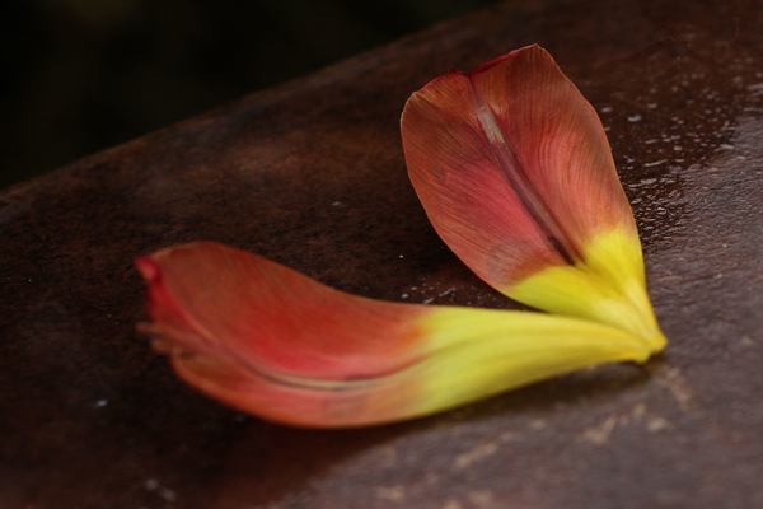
Let me know the length of the petal lying flat at (347, 342). I need it in cm. Digits only.
6.5
I want to know how far the petal lying flat at (347, 342) is from the camera. I need it in cm. Digits only.
16.8
